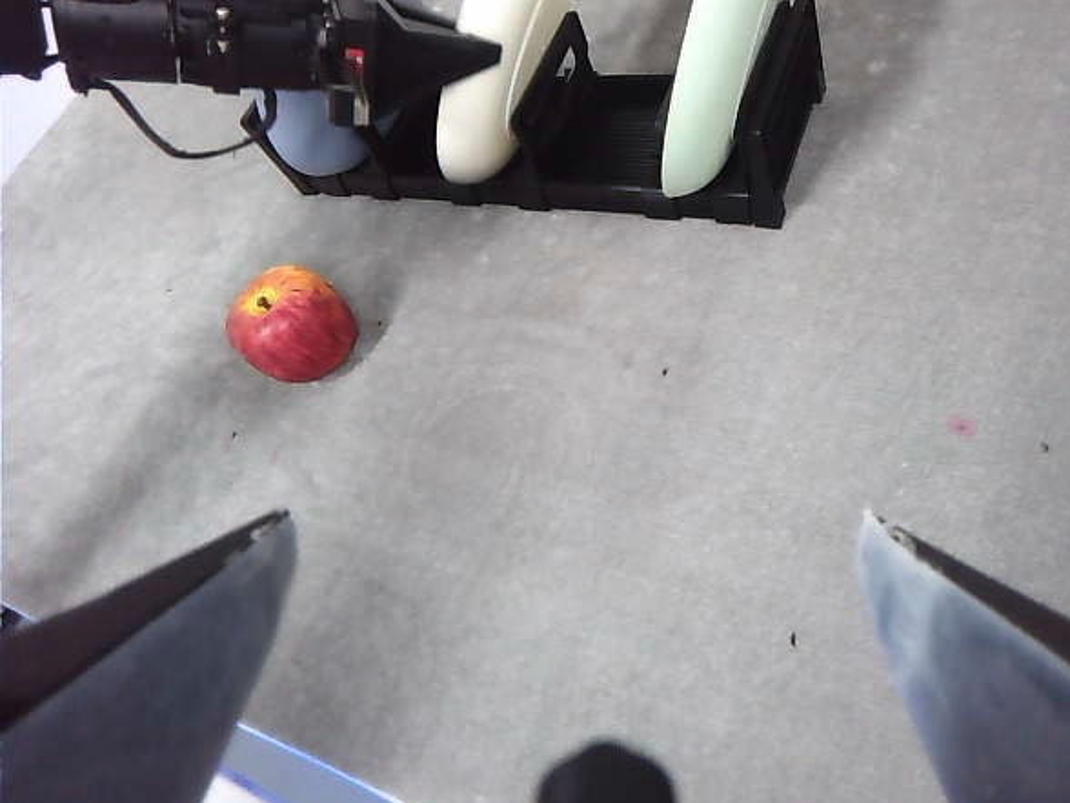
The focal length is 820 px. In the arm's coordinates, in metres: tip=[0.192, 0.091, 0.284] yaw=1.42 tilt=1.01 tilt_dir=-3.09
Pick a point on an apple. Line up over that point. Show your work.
Apple: pixel (288, 323)
Going straight down, the gripper lands at: (784, 792)
Gap right in the image ≈ -0.265 m
Gap up in the image ≈ 0.261 m
Image right, in the arm's axes = (cos(yaw), sin(yaw)) = (cos(1.42), sin(1.42)) = (0.150, 0.989)
Image up, in the arm's axes = (-sin(yaw), cos(yaw)) = (-0.989, 0.150)
Move = gap right * image right + gap up * image up = -0.265 * (0.150, 0.989) + 0.261 * (-0.989, 0.150) = (-0.298, -0.223) m
Goal = tip + move = (0.192, 0.091) + (-0.298, -0.223) = (-0.106, -0.132) m
Distance to move = sqrt((-0.298)^2 + (-0.223)^2) = 0.372 m
Lined up already (within 0.02 m)? 0.372 >= 0.02, so no
